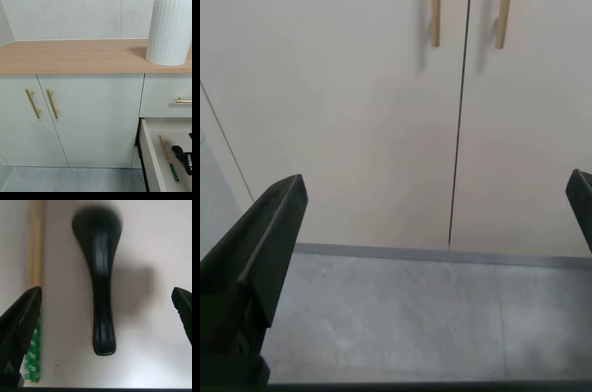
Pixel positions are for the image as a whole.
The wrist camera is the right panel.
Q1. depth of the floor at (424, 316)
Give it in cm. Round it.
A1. It's about 75 centimeters away.

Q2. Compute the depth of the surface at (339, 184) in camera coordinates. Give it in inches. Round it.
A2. Its depth is about 26 inches.

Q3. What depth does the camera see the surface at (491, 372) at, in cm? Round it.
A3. The camera is 66 centimeters from the surface at (491, 372).

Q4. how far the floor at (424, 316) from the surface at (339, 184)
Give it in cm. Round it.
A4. I'd say 34 centimeters.

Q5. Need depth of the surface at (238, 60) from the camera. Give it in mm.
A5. I'd say 507 millimeters.

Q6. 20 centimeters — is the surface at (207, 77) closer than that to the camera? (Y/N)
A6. N

